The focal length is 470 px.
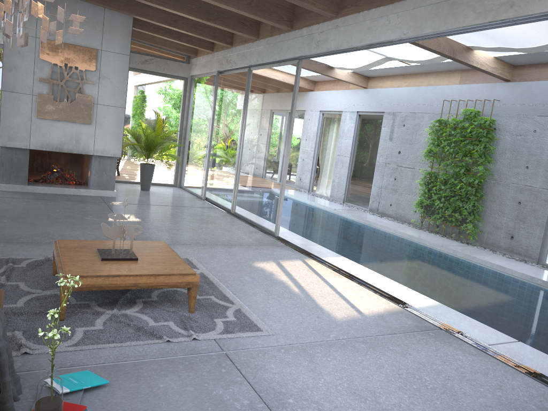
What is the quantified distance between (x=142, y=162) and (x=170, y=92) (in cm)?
199

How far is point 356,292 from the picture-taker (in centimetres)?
514

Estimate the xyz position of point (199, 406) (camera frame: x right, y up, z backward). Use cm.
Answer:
(-42, -112, -266)

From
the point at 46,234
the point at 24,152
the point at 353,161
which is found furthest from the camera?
the point at 353,161

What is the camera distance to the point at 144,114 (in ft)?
36.9

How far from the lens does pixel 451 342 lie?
409cm

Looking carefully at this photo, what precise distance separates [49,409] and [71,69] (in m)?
7.53

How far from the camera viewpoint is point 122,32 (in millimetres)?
8712

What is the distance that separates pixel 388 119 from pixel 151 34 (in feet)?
18.8

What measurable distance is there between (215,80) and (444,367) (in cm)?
790

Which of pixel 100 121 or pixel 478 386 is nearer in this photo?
pixel 478 386

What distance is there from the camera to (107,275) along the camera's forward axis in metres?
3.58

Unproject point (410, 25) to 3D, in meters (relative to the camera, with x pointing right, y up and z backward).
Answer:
(1.40, 1.85, -4.86)

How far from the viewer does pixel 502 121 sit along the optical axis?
8705 mm

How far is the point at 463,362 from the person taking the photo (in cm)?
371

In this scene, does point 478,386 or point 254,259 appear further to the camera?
point 254,259

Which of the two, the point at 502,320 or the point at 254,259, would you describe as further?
the point at 254,259

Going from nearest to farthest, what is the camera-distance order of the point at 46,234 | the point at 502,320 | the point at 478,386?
the point at 478,386
the point at 502,320
the point at 46,234

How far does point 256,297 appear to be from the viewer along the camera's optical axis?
15.0 ft

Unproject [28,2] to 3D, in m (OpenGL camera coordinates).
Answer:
(-1.64, 1.35, -3.16)

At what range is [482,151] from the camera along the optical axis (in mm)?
8783

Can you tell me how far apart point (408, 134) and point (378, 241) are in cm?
344

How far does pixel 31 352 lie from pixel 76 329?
0.42m
